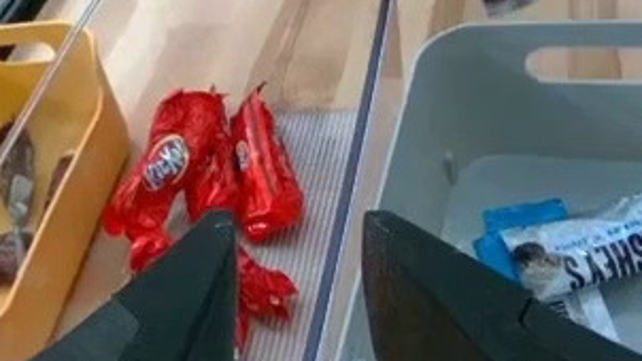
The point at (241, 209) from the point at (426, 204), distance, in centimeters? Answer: approx 9.2 cm
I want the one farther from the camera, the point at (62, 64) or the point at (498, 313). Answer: the point at (62, 64)
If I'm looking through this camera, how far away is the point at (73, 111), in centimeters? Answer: I'd estimate 39.9 cm.
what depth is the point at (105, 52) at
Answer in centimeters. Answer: About 47.3 cm.
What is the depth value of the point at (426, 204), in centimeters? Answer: The camera is 30.5 cm from the point at (426, 204).
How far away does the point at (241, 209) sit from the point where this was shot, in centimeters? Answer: 34.2 cm.
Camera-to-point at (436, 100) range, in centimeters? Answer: The camera is 29.9 cm from the point at (436, 100).
